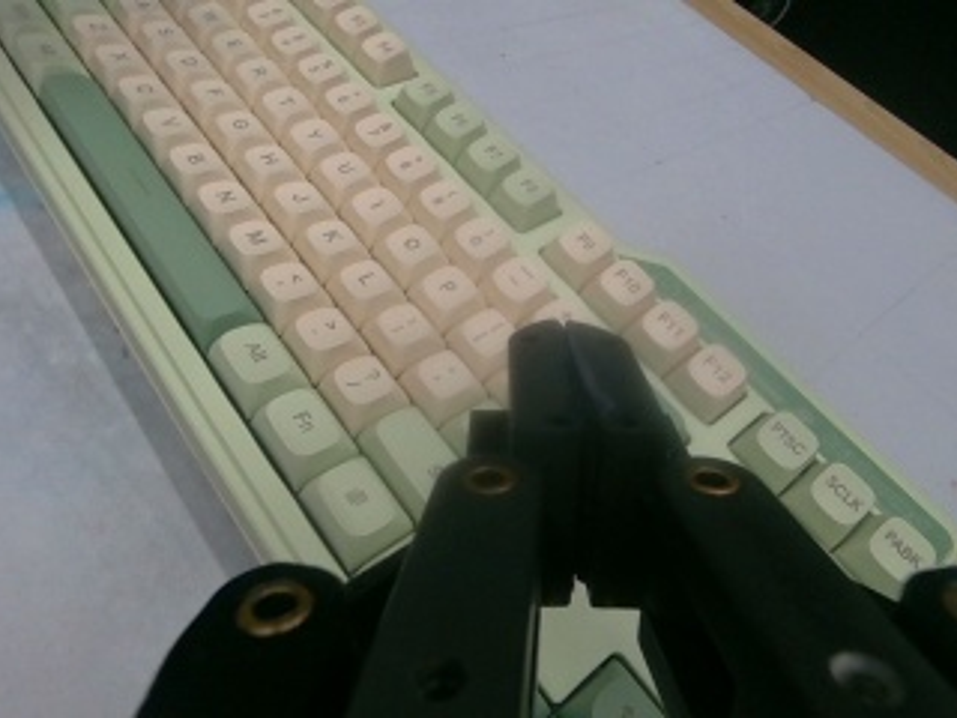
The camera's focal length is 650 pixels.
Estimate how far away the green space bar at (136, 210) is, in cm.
18.4
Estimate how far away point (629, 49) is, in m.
0.371
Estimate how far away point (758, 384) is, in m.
0.195
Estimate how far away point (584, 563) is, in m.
0.083
